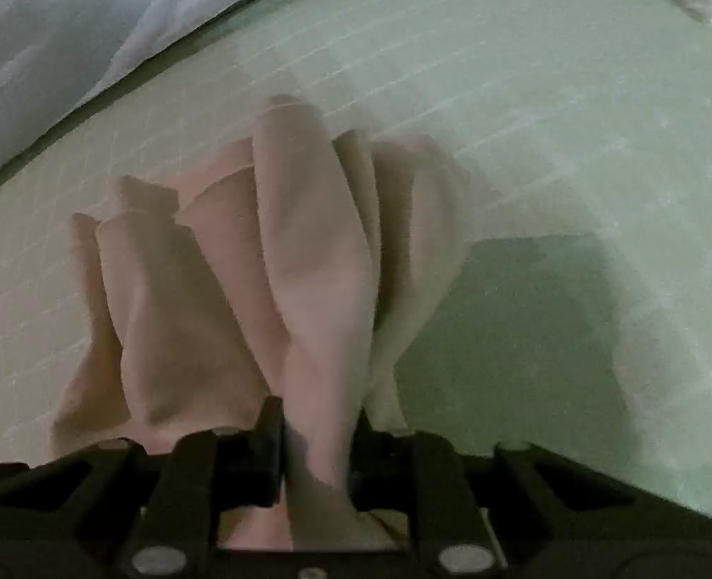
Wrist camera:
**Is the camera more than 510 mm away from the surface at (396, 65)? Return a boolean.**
False

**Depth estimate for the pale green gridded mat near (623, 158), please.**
It's 275 mm away.

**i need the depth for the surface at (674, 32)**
The surface at (674, 32) sits about 310 mm away.

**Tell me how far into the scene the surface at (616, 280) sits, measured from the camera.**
Approximately 241 mm.

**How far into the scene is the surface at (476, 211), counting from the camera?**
About 287 mm.

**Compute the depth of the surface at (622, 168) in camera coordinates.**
It's 271 mm away.

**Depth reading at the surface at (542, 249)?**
The depth is 263 mm.

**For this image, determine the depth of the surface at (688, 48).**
298 mm, roughly.

